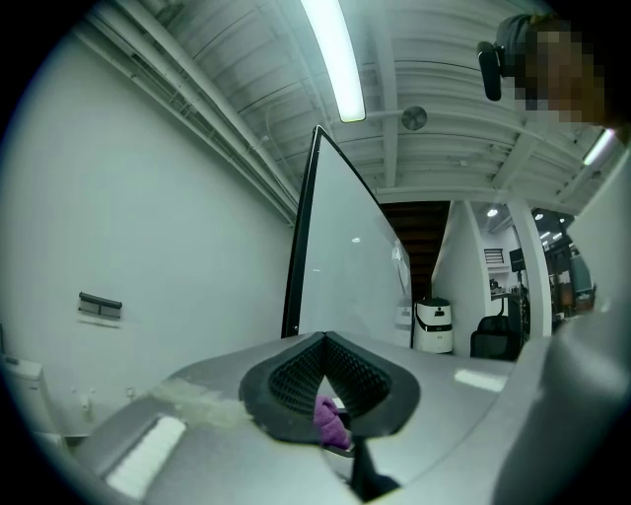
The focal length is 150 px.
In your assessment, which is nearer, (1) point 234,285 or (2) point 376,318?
(2) point 376,318

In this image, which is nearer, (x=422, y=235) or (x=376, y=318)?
(x=376, y=318)

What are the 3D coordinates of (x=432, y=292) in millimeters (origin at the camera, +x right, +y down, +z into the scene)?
(2416, 781, 2792)

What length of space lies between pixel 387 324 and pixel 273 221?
1.984 metres

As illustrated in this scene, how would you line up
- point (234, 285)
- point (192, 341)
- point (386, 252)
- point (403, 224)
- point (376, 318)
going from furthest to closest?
point (403, 224) → point (234, 285) → point (192, 341) → point (386, 252) → point (376, 318)

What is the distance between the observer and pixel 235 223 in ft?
4.852

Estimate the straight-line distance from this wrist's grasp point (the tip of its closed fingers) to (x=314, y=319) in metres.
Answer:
0.123

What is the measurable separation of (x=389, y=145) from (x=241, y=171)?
1531mm

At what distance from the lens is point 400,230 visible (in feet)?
7.782

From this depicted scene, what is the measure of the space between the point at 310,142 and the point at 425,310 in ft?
9.062

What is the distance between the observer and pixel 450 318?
1.782m

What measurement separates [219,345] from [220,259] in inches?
33.42

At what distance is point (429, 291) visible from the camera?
9.404ft

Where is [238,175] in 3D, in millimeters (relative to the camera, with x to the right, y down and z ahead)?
(-987, -968, 1510)

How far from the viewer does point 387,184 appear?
1.689 m

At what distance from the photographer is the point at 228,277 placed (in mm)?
1365

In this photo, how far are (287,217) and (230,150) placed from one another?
1.230 metres

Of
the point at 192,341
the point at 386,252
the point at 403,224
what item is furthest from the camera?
the point at 403,224

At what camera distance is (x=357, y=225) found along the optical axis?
0.398 metres

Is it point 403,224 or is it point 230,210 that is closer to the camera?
point 230,210

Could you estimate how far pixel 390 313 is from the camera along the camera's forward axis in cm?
56.0

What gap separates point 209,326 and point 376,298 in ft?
4.838

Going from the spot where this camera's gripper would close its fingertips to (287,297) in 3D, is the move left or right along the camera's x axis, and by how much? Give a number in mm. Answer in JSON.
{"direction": "left", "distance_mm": 54}

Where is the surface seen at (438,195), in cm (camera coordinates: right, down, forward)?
(153.5, -80.4, 159.8)

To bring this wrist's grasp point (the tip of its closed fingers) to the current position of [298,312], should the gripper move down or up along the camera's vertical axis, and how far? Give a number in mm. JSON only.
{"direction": "down", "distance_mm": 25}

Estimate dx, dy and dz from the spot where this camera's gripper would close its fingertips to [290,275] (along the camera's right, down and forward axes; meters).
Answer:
(-0.052, -0.027, 0.097)

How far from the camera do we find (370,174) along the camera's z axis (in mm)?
1779
